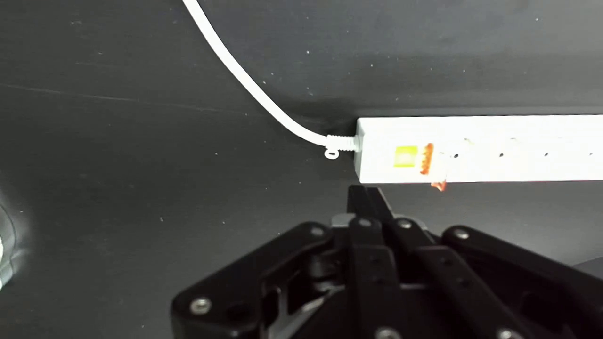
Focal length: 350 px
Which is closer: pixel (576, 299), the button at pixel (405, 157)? pixel (576, 299)
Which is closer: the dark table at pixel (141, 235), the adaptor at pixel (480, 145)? the adaptor
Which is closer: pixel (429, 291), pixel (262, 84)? pixel (429, 291)
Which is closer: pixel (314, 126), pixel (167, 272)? pixel (314, 126)
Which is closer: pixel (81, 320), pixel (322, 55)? pixel (322, 55)
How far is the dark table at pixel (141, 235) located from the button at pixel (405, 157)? ~0.292 metres
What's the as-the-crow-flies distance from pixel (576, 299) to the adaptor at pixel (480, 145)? ~0.245 metres
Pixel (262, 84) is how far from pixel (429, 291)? ~0.247 metres
